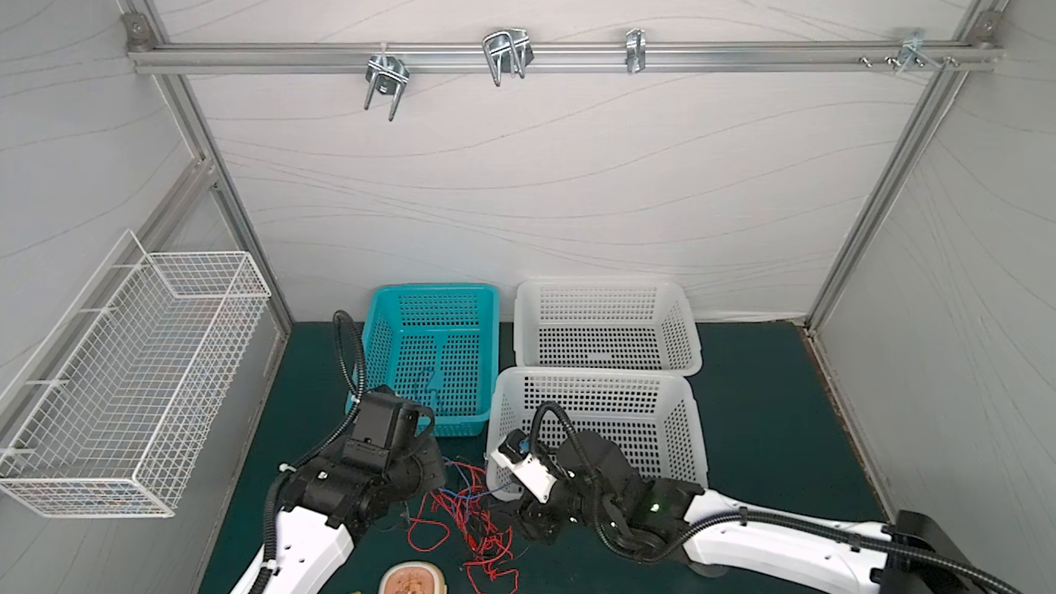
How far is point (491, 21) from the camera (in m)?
0.81
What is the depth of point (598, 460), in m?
0.59
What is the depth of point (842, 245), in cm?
113.2
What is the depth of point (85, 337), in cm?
66.4
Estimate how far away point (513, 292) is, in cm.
116.4
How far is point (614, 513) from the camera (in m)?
0.61
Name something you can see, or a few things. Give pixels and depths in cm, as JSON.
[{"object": "metal double hook", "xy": [509, 51], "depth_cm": 78.7}, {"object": "metal u-bolt hook", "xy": [388, 73], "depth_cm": 83.3}, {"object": "blue cable in basket", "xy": [445, 382], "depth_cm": 113.4}, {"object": "white basket", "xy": [639, 325], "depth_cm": 123.3}, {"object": "metal cross rail", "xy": [142, 58], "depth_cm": 78.9}, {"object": "small metal clip", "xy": [636, 56], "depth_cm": 80.0}]
